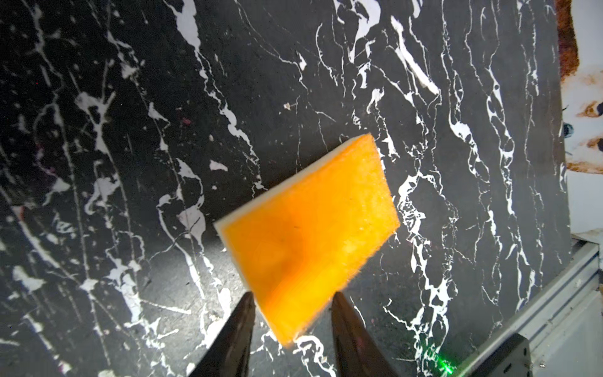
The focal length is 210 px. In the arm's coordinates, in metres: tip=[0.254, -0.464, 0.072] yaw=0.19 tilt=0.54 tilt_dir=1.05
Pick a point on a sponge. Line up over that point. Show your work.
Sponge: pixel (310, 235)
Spot straight below the gripper: (281, 281)
Offset right in the image ~ 0.019 m
Offset up in the image ~ 0.020 m
Image right, in the arm's axes = (cos(yaw), sin(yaw)) = (cos(0.19), sin(0.19)) = (0.982, 0.189)
Image up, in the arm's axes = (-sin(yaw), cos(yaw)) = (-0.189, 0.982)
Move = offset right * image right + offset up * image up = 0.019 * (0.982, 0.189) + 0.020 * (-0.189, 0.982) = (0.015, 0.023) m
Goal = tip + move = (0.254, -0.464) + (0.015, 0.023) = (0.269, -0.441) m
Length of the move = sqrt(0.015**2 + 0.023**2) = 0.027 m
Lined up to begin with (within 0.02 m)? 0.027 >= 0.02, so no
